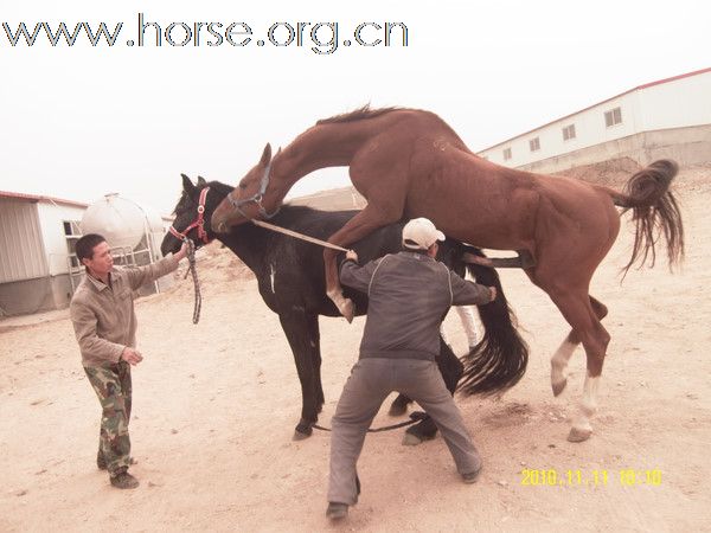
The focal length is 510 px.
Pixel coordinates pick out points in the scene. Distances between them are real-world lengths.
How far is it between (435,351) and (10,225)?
1898 centimetres

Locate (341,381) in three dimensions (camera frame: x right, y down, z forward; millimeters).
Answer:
(-159, 1346, 5957)

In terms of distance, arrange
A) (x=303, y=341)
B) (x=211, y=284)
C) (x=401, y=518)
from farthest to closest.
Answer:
(x=211, y=284) > (x=303, y=341) > (x=401, y=518)

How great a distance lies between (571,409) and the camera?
4.18 meters

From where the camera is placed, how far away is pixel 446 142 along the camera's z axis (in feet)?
11.3

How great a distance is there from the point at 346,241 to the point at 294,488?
1760 millimetres

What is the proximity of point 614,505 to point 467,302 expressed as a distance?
53.6 inches

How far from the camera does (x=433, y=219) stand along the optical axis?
347cm

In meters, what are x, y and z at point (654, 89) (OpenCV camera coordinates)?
(13.69, -8.11, 23.41)

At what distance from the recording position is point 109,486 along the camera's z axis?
4.00 m

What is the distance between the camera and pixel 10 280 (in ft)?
56.9

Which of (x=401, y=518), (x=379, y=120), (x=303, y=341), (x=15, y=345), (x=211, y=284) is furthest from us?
(x=211, y=284)

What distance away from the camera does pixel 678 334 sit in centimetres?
543

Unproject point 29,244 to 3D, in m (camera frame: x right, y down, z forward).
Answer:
(-11.03, -0.74, 17.28)

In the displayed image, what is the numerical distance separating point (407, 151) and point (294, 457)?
2514mm

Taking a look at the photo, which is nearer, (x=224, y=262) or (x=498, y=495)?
(x=498, y=495)

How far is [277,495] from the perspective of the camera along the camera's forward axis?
3.49 metres

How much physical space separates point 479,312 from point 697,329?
290cm

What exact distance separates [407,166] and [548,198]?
0.96 m

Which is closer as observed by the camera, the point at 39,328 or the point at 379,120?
the point at 379,120

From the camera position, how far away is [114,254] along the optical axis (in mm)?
17938

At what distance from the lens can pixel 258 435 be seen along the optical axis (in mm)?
4660

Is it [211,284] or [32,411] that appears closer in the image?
[32,411]
